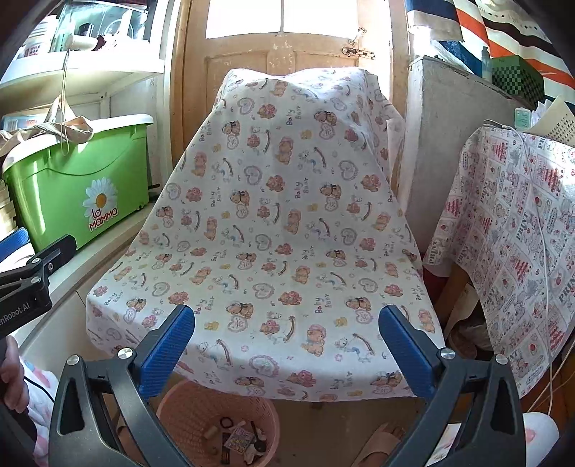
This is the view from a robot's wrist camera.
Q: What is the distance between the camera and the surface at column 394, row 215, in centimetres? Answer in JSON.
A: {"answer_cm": 36.1}
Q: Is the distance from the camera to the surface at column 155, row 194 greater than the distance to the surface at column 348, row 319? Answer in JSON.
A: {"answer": true}
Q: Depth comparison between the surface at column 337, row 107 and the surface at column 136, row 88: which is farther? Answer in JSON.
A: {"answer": "surface at column 136, row 88"}
